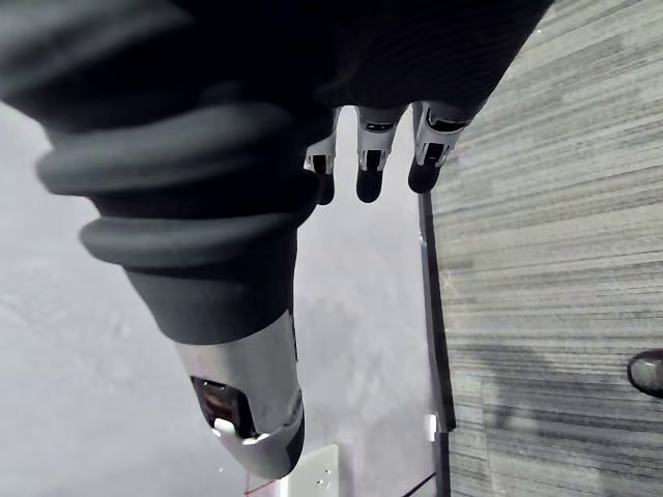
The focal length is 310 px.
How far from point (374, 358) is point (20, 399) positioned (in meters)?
0.35

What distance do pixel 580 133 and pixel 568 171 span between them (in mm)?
68

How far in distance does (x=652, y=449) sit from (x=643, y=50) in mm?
610

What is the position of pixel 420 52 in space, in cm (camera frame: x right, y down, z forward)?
(1.8, -3.8, 5.7)

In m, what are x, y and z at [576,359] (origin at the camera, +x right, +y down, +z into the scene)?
(0.390, 0.156, 0.478)

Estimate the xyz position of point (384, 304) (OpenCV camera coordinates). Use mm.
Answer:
(92, 69, 467)

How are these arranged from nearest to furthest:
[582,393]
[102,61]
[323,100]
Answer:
[102,61]
[323,100]
[582,393]

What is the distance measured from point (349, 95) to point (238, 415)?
0.07 meters

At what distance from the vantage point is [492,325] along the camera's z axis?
0.56m

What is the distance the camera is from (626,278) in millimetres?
459

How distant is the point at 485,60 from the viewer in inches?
2.49

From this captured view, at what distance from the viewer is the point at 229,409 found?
65mm

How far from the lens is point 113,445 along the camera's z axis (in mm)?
193

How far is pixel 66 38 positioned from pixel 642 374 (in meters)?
0.65

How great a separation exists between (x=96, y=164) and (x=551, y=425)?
64.5 centimetres

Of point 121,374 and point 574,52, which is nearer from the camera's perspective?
point 121,374

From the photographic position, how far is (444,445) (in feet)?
1.79

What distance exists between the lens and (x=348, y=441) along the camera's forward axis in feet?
1.19

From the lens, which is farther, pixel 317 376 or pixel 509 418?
pixel 509 418

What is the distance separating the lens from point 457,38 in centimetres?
5.5

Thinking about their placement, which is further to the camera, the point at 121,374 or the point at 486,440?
the point at 486,440

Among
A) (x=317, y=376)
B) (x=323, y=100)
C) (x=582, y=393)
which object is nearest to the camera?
(x=323, y=100)

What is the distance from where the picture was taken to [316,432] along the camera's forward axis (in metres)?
0.33
